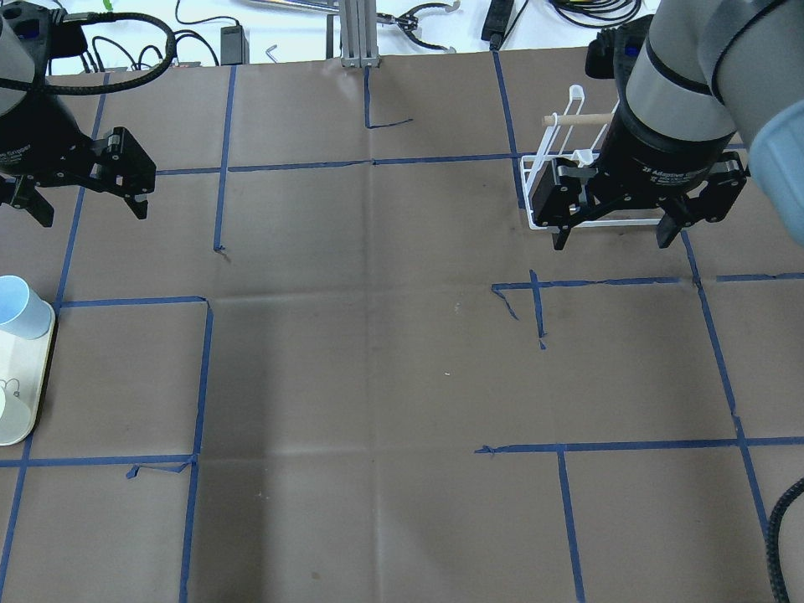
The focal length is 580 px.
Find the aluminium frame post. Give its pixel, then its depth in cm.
(358, 45), 102.7 cm
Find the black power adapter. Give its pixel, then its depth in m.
(234, 44), 1.212 m
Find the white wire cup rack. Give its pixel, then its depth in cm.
(572, 137), 97.5 cm
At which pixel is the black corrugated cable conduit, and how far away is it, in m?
(776, 514), 0.729 m
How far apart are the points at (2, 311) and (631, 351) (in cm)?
91.0
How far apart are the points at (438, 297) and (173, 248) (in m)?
0.428
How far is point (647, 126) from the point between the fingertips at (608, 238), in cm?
18.0
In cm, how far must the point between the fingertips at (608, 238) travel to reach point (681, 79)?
22.0
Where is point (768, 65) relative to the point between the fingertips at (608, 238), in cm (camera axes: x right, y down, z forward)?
-5.5, -4.3, -28.8
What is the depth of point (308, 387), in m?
0.829
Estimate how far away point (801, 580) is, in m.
0.700
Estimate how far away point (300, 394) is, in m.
0.827
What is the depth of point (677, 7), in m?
0.309
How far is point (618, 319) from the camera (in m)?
0.843
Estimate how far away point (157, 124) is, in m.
1.045
